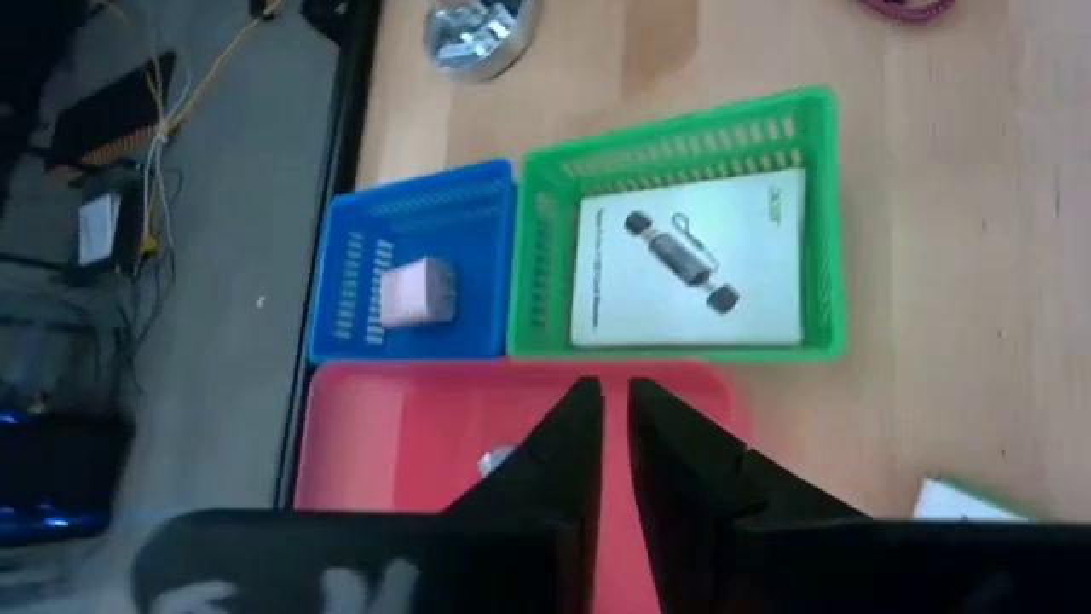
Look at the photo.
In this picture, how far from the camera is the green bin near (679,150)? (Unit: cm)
Roughly 27.3 centimetres.

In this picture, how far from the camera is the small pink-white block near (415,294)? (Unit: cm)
Roughly 35.5 centimetres.

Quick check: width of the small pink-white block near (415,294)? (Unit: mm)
Roughly 52 millimetres.

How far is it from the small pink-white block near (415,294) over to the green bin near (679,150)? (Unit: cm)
Just about 18.5 centimetres.

